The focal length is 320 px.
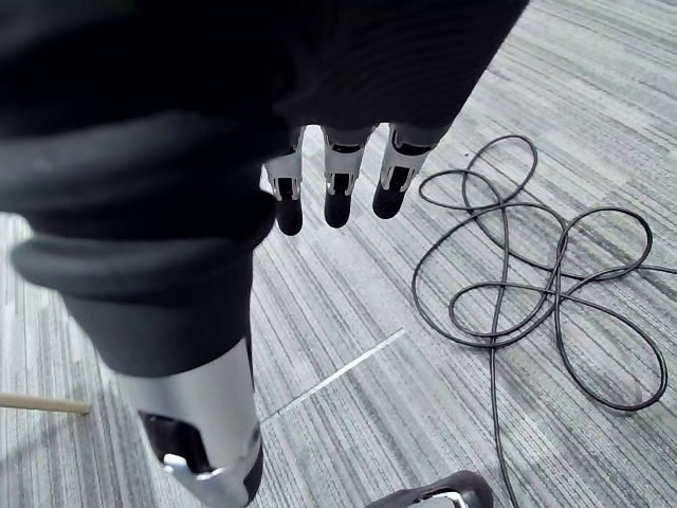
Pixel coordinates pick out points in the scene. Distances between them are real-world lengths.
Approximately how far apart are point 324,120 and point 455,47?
31 mm

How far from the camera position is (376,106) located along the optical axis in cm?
7.6

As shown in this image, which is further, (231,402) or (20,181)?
(231,402)

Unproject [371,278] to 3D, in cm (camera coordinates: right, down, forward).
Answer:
(7.9, 2.3, 60.8)

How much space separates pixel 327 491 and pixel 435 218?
1.633ft

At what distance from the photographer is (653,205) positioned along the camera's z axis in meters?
0.500

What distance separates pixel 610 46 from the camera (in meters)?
0.664

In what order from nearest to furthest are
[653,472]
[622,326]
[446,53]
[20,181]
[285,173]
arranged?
1. [20,181]
2. [446,53]
3. [285,173]
4. [653,472]
5. [622,326]

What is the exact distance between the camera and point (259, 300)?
66.8 centimetres

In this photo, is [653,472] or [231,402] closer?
[231,402]

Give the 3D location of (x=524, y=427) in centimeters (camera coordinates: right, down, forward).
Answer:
(26.5, 21.9, 43.6)

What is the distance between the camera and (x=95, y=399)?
696 millimetres

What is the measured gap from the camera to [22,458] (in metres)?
0.689

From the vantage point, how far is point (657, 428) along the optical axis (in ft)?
1.276

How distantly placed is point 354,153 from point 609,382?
1.654 ft

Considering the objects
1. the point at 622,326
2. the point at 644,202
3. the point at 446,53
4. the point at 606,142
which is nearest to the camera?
the point at 446,53

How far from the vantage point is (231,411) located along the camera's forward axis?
73mm

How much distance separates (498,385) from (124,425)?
69.8cm

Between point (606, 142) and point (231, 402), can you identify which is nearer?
point (231, 402)

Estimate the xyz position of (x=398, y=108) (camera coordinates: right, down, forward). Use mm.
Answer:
(17, -39, 78)

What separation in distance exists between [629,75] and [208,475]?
3.051 feet

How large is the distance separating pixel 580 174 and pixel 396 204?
23.05 inches

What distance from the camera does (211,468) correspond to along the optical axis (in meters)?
0.075
